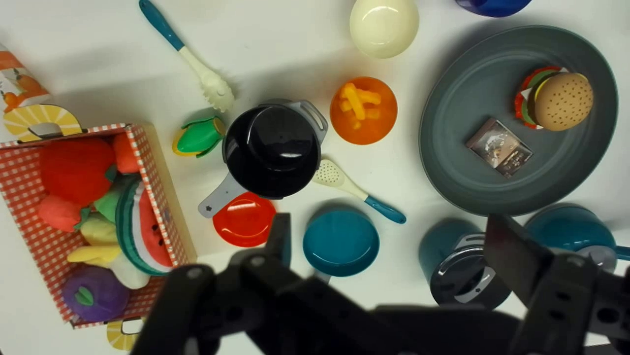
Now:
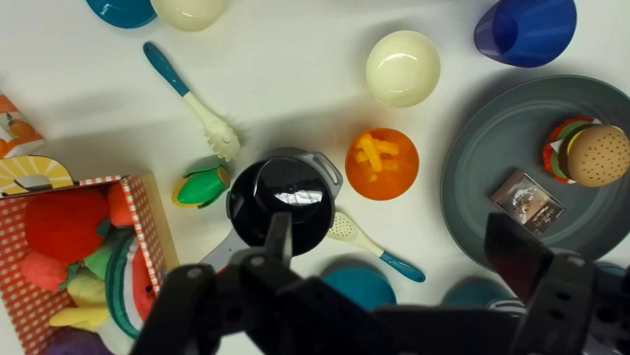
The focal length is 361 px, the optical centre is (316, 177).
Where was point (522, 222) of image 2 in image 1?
[495, 167]
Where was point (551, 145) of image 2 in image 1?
[521, 93]
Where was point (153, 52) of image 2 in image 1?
[148, 7]
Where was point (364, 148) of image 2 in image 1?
[348, 97]
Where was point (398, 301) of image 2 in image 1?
[382, 243]
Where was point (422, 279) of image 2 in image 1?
[403, 221]
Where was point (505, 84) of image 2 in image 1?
[481, 35]
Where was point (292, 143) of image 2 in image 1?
[282, 95]
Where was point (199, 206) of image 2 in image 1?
[197, 155]
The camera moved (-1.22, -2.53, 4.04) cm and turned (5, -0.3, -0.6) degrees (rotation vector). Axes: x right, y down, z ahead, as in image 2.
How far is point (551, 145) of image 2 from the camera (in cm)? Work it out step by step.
Match in image 1: (521, 93)
Lens distortion: small
With the camera's turn undone = (521, 93) rotated by (-5, 0.3, 0.6) degrees = (521, 128)
Shift in x = 521 − 551 = -30 px
Pixels from centre = 521 − 316 = 205 px
Depth = (focal length × move right − pixels from centre × move ahead) ÷ shift = (361 × (-1.22) − 205 × 4.04) ÷ (-30) = (-440.42 − 828.2) ÷ (-30) = -1268.62 ÷ (-30) = 42.3 cm
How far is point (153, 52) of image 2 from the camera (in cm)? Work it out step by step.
Match in image 1: (148, 7)
Lens distortion: small
With the camera's turn undone = (148, 7) rotated by (-5, 0.3, 0.6) degrees = (158, 43)
Shift in y = 43 − 52 = -9 px, too small to triangulate
Estimated depth ≈ 41.7 cm
